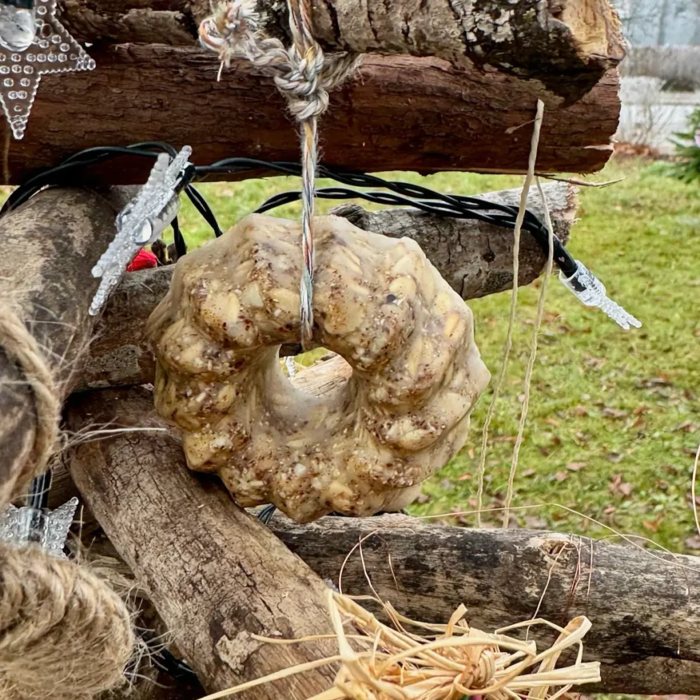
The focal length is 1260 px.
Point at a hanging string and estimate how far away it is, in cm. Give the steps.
Pixel: (512, 306)
Endpoints: (476, 523), (540, 99)
Size in pixels = sqrt((540 - 476)^2 + (523 - 99)^2) = 429 px
True size: about 16.8 cm
Distance = focal length * true size / size in pixels = 1260 * 16.8 / 429 = 49.3 cm
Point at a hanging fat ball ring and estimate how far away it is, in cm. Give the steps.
Pixel: (349, 323)
Endpoints: (150, 318), (467, 413)
Size in pixels = sqrt((467 - 150)^2 + (413 - 318)^2) = 331 px
True size: about 11.9 cm
Distance = focal length * true size / size in pixels = 1260 * 11.9 / 331 = 45.3 cm
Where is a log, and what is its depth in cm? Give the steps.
Pixel: (352, 124)
Endpoints: (33, 111), (616, 124)
Size in pixels = sqrt((616 - 33)^2 + (124 - 111)^2) = 583 px
True size: about 22.3 cm
Distance = focal length * true size / size in pixels = 1260 * 22.3 / 583 = 48.2 cm
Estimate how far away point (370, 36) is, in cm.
38.9
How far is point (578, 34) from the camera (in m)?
0.371
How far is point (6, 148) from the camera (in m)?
0.471
